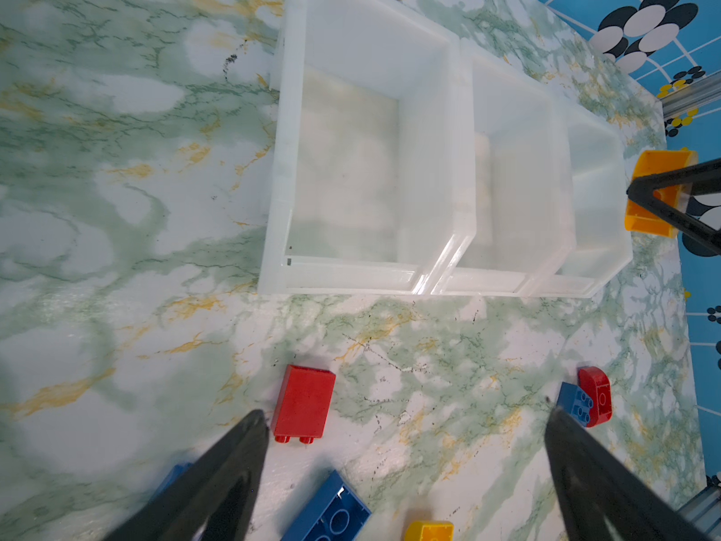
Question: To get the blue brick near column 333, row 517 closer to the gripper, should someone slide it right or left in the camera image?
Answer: right

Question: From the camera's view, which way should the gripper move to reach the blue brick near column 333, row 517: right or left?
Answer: left

